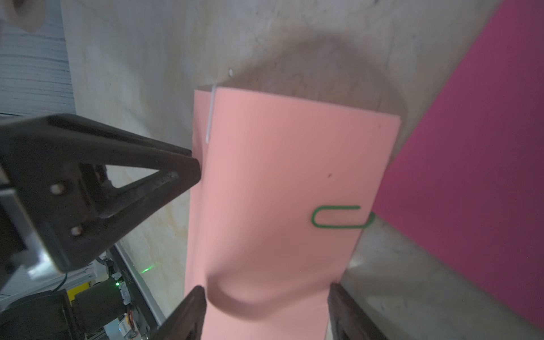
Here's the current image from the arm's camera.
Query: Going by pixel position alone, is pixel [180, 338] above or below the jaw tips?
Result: below
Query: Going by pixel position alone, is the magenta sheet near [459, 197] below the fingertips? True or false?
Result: false
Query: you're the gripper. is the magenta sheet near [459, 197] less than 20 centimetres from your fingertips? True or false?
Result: true
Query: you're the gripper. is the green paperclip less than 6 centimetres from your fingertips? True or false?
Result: true
